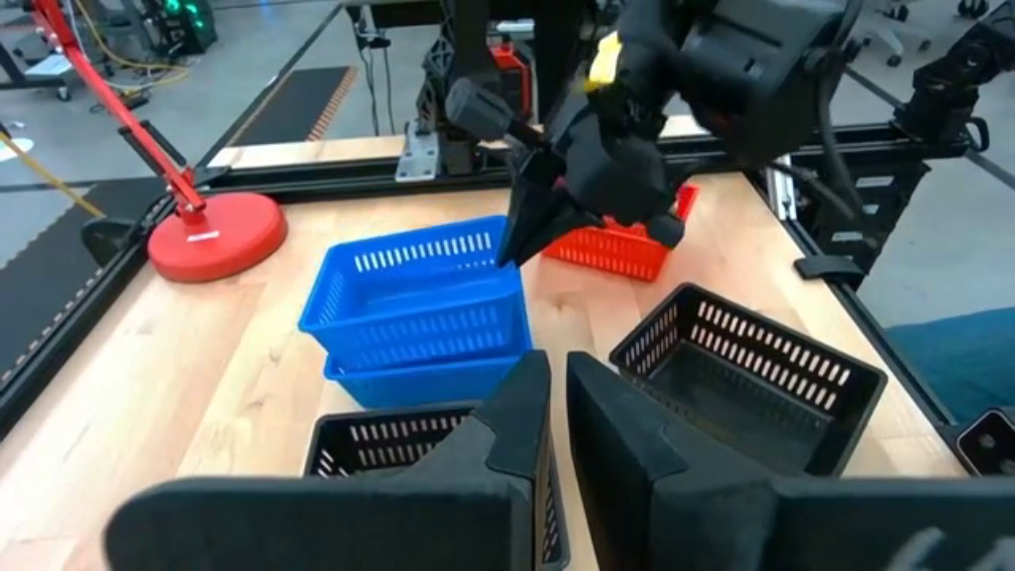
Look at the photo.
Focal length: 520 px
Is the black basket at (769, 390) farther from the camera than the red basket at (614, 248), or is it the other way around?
I'd go with the red basket.
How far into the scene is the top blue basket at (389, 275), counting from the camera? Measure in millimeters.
Close to 448 millimeters.
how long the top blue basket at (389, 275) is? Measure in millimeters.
Roughly 174 millimeters.
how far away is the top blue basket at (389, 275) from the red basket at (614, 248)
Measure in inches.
About 8 inches apart.
